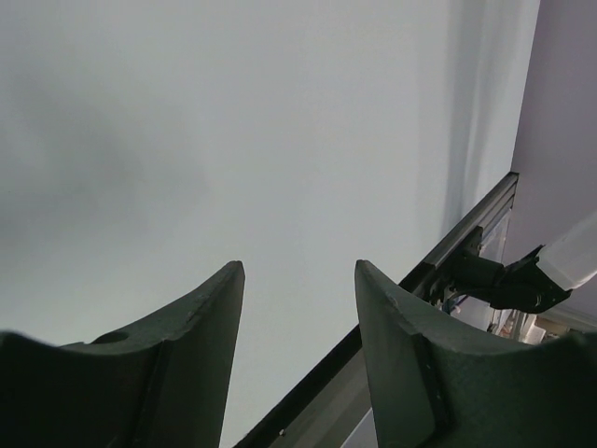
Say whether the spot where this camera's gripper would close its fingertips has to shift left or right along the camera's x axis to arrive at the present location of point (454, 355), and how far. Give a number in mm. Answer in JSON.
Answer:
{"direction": "right", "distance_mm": 26}

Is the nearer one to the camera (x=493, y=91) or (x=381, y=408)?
(x=381, y=408)

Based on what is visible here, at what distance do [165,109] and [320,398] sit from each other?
309 millimetres

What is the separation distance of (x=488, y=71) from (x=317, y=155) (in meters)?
0.35

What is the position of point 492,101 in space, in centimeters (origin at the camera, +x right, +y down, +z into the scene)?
(27.8, -17.1, 51.8)

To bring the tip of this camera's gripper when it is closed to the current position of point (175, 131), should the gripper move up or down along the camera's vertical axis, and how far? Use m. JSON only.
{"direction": "up", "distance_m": 0.062}

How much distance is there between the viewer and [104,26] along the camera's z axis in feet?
0.48

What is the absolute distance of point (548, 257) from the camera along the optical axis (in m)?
0.47

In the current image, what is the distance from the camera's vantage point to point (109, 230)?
0.17 metres

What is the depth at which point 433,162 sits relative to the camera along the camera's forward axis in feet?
1.38

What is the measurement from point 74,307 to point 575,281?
1.730 feet

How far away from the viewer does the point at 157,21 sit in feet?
0.53

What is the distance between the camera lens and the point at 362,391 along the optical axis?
0.43m

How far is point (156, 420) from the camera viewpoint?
6.6 centimetres

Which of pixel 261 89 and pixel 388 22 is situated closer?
pixel 261 89

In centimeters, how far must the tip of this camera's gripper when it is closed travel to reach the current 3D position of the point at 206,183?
8.1

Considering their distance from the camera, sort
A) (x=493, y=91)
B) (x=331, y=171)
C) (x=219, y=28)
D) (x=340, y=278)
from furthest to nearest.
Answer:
(x=493, y=91)
(x=340, y=278)
(x=331, y=171)
(x=219, y=28)

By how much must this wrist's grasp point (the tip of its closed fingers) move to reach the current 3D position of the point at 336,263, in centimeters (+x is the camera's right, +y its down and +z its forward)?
(3.5, 2.0, 17.1)

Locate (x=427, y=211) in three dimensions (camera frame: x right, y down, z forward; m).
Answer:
(0.159, -0.012, 0.447)

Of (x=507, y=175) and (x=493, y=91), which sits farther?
(x=507, y=175)

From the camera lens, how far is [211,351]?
0.327 ft

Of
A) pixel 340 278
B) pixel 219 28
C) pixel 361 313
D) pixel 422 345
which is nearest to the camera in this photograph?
pixel 422 345

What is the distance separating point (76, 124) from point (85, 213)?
0.123 feet

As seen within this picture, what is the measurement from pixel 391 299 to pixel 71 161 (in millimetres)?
137

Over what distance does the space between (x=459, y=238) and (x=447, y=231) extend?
2.19 inches

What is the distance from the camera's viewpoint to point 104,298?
17.4 centimetres

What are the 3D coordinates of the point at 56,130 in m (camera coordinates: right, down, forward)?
(-0.096, -0.036, 0.144)
